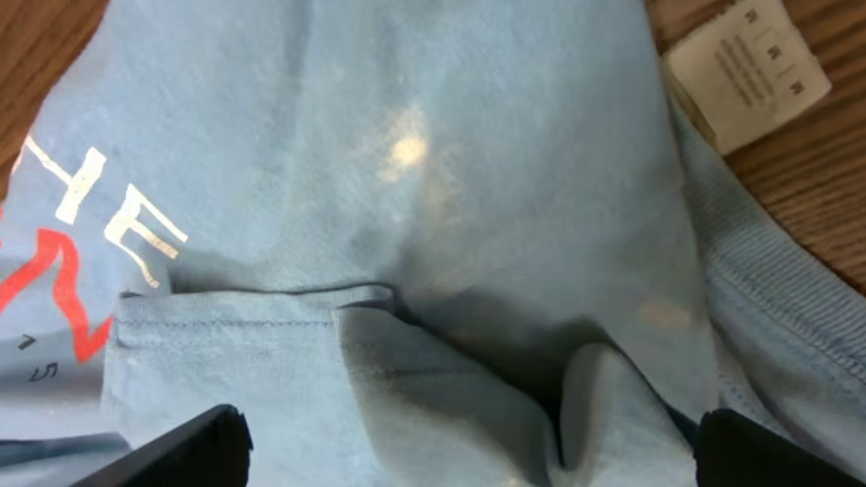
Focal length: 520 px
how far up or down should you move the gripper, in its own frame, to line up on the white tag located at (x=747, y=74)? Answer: up 2.3 in
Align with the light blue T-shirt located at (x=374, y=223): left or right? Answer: left
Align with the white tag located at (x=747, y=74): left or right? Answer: right
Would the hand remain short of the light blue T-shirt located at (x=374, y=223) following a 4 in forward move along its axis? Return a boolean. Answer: false
